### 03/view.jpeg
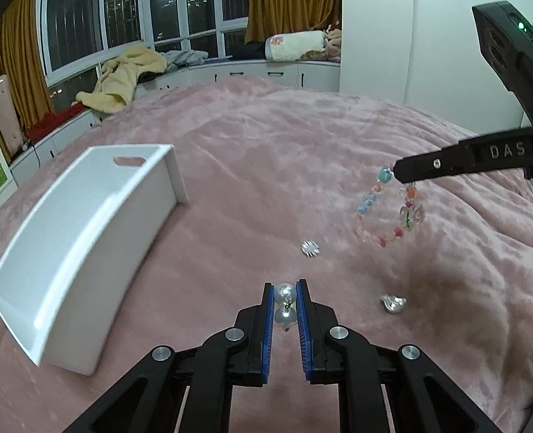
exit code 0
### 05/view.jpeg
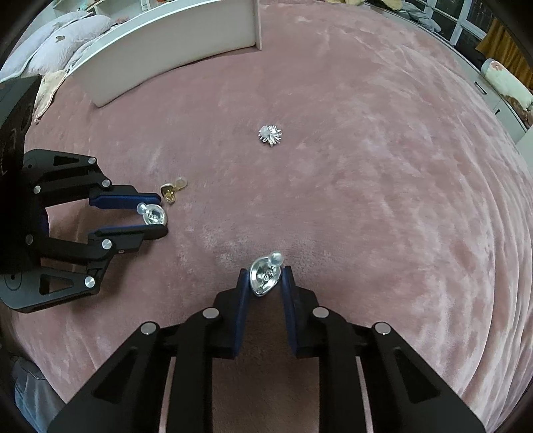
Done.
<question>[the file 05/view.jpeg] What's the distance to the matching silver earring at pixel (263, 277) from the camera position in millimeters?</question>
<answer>about 120 millimeters</answer>
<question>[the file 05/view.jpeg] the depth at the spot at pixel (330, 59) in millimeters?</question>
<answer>about 216 millimeters</answer>
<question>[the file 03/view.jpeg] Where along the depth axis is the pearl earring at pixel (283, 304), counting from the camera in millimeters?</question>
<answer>about 114 millimeters</answer>
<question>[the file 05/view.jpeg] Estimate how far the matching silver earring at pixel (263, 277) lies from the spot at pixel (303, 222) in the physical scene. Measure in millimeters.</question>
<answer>about 45 millimeters</answer>
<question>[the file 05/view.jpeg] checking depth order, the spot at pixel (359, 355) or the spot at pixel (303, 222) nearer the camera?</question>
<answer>the spot at pixel (359, 355)</answer>
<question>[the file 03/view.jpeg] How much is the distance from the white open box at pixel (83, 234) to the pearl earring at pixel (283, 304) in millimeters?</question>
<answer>about 367 millimeters</answer>
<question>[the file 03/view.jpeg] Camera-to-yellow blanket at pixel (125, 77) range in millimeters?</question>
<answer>about 1388 millimeters</answer>
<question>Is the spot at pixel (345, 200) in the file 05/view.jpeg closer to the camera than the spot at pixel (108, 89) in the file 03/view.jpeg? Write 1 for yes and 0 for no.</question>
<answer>1</answer>
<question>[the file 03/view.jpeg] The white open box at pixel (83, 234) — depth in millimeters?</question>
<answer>about 302 millimeters</answer>
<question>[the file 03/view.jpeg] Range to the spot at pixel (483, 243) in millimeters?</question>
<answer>about 232 millimeters</answer>
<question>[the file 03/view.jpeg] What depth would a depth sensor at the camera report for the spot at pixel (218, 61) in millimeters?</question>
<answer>about 1823 millimeters</answer>
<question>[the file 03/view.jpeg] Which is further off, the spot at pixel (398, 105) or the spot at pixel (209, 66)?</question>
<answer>the spot at pixel (209, 66)</answer>
